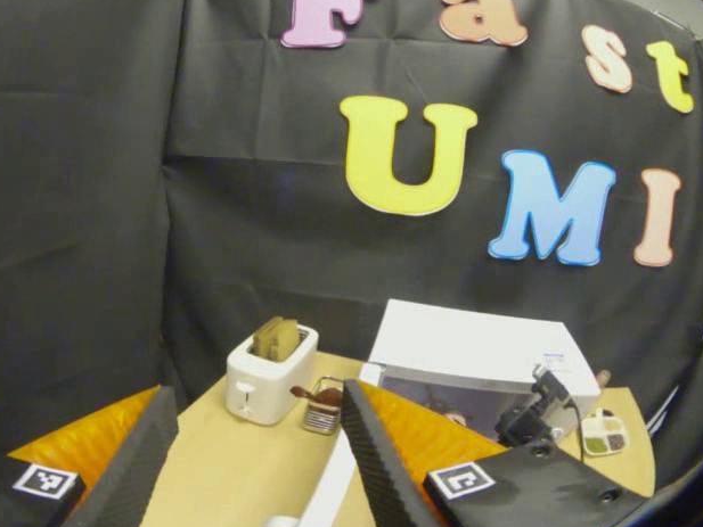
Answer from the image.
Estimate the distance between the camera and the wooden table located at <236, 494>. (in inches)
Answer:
20.1 inches.
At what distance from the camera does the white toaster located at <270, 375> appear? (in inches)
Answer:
25.9 inches.
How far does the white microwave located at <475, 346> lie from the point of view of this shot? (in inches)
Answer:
26.7 inches.
